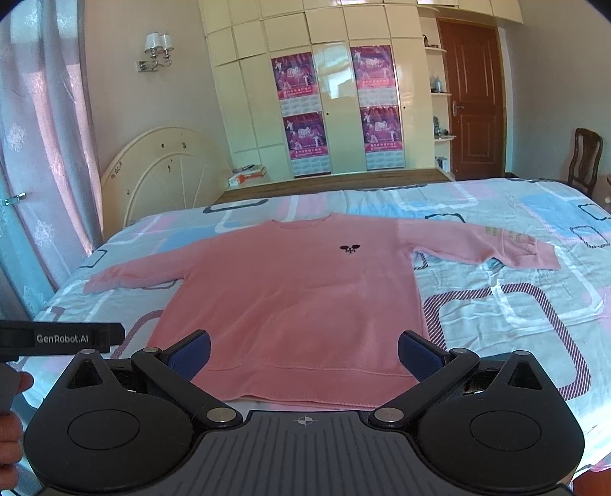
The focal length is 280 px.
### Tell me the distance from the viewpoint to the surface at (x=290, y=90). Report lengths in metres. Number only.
2.37

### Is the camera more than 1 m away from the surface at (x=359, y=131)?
Yep.

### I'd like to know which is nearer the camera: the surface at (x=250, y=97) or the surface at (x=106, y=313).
surface at (x=106, y=313)

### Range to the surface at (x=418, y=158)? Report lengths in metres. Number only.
2.63

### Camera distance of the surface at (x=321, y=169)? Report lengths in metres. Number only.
2.79

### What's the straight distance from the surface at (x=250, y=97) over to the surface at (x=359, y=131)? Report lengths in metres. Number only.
1.14

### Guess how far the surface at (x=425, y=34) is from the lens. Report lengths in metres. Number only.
2.09

